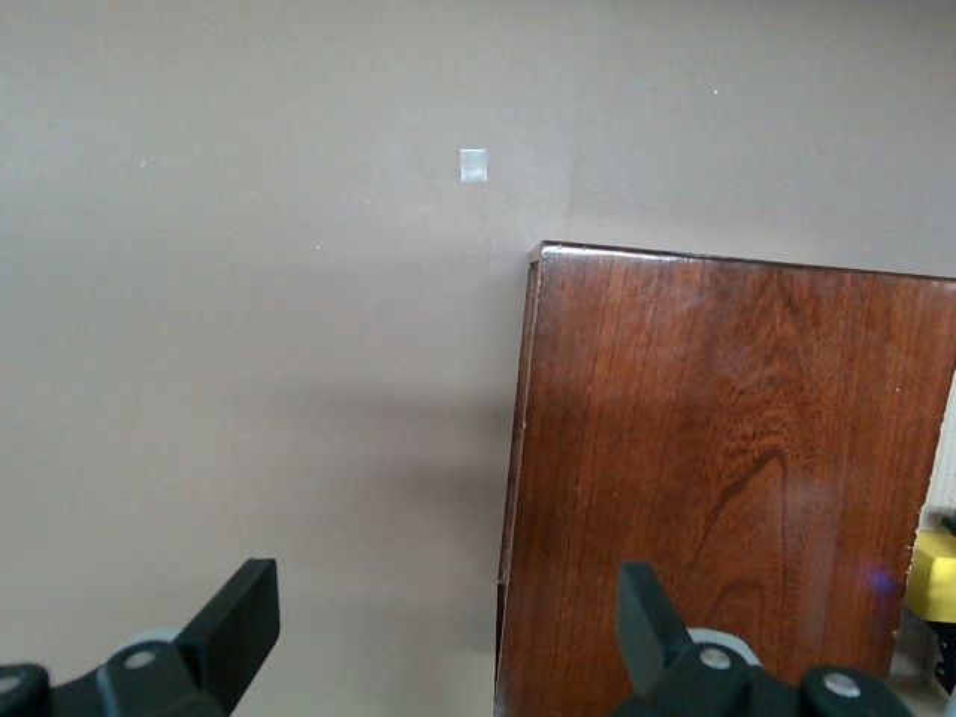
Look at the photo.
Q: Current distance from fingertips to the box @ (719,448)? No need to be exact.
A: 25 cm
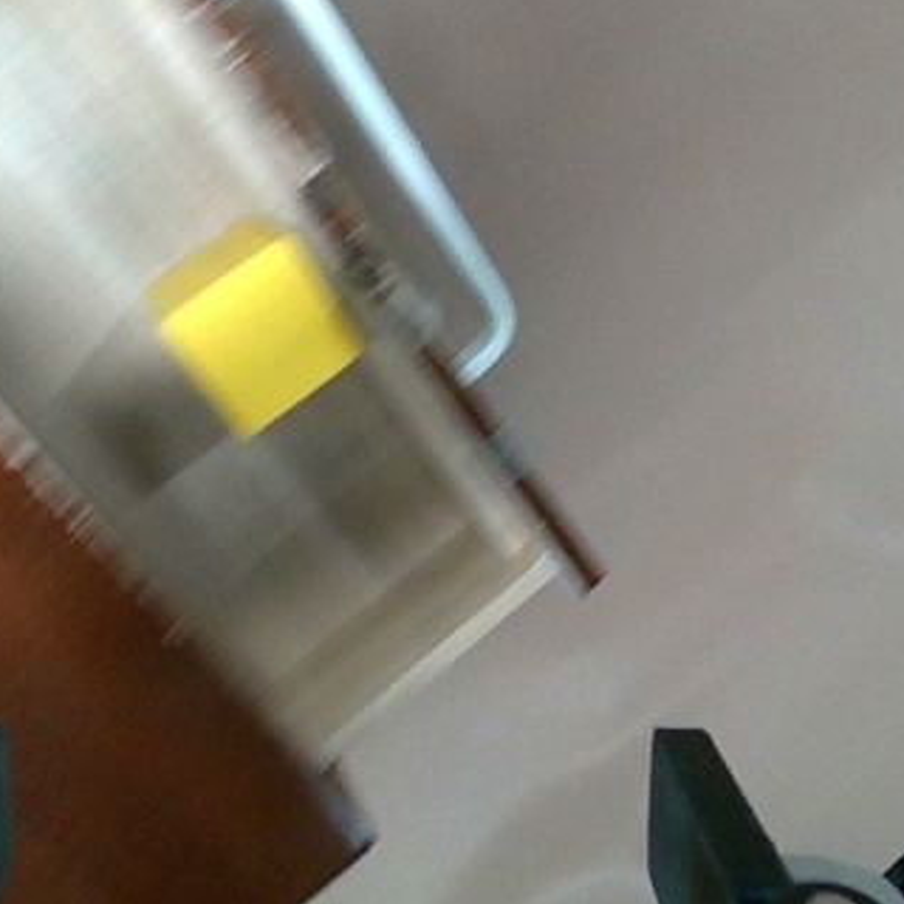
Q: Current distance from fingertips to the yellow block @ (252,326)? No need to be exact.
A: 21 cm
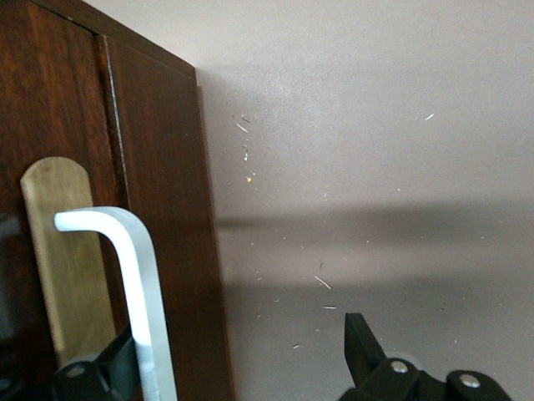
Q: Current distance from fingertips to the smooth white metal bar handle @ (138,301)? No need to be exact.
A: 6 cm
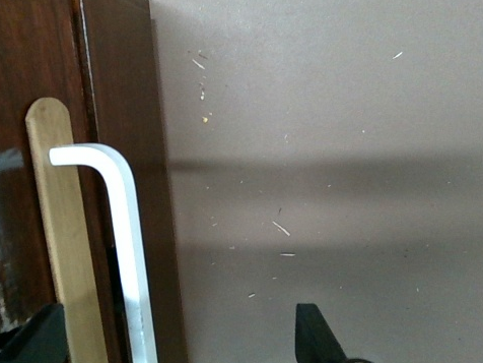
Q: Current distance from fingertips to the white bar handle @ (130,259)? No need to be exact.
A: 3 cm
